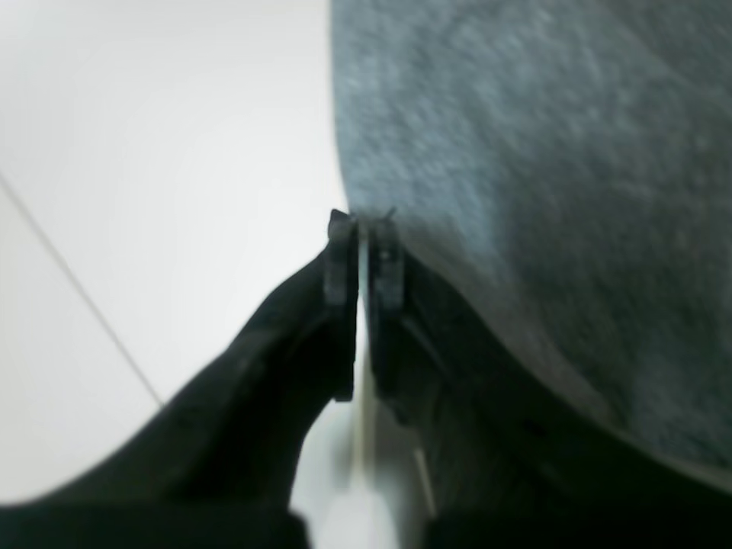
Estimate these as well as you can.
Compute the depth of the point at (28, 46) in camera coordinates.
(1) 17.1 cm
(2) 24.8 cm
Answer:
(1) 17.1 cm
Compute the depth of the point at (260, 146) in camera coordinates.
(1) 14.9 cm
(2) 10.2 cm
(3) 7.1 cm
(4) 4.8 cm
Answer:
(1) 14.9 cm
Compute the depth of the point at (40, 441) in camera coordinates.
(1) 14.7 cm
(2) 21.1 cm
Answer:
(1) 14.7 cm
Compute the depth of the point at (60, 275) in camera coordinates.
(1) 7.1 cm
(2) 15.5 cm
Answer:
(2) 15.5 cm
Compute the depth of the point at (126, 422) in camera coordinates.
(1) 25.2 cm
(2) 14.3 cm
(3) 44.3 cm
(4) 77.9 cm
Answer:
(2) 14.3 cm
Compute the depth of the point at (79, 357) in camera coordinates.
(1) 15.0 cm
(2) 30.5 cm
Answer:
(1) 15.0 cm
